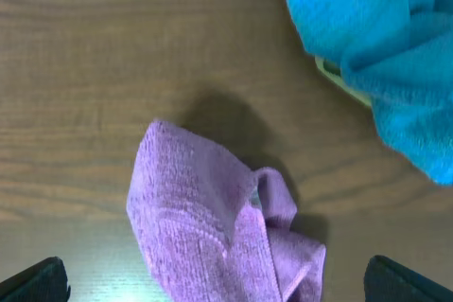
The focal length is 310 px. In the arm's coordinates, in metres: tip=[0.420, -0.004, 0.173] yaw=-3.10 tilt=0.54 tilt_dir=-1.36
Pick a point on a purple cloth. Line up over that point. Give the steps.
Purple cloth: at (235, 268)
Spot straight below the gripper: (225, 246)
Gap right in the picture: about 0.004 m
Gap up in the picture: about -0.024 m
Picture right, in the arm's axes = (cos(yaw), sin(yaw)) = (cos(-3.10), sin(-3.10)) = (-0.999, -0.042)
Picture up, in the arm's axes = (-sin(yaw), cos(yaw)) = (0.042, -0.999)
Move = gap right * picture right + gap up * picture up = 0.004 * (-0.999, -0.042) + (-0.024) * (0.042, -0.999) = (-0.005, 0.024) m
Target = tip + move = (0.420, -0.004) + (-0.005, 0.024) = (0.415, 0.020) m
Length of the move = sqrt((-0.005)^2 + 0.024^2) = 0.025 m
Already lined up (within 0.02 m)? 0.025 >= 0.02, so no
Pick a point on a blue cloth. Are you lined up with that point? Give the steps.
Blue cloth: at (423, 52)
Spot straight below the gripper: (225, 246)
Gap right in the picture: about 0.124 m
Gap up in the picture: about 0.120 m
Picture right, in the arm's axes = (cos(yaw), sin(yaw)) = (cos(-3.10), sin(-3.10)) = (-0.999, -0.042)
Picture up, in the arm's axes = (-sin(yaw), cos(yaw)) = (0.042, -0.999)
Move = gap right * picture right + gap up * picture up = 0.124 * (-0.999, -0.042) + 0.120 * (0.042, -0.999) = (-0.119, -0.125) m
Target = tip + move = (0.420, -0.004) + (-0.119, -0.125) = (0.301, -0.129) m
Length of the move = sqrt((-0.119)^2 + (-0.125)^2) = 0.173 m
Lined up (within 0.02 m)? 0.173 >= 0.02, so no
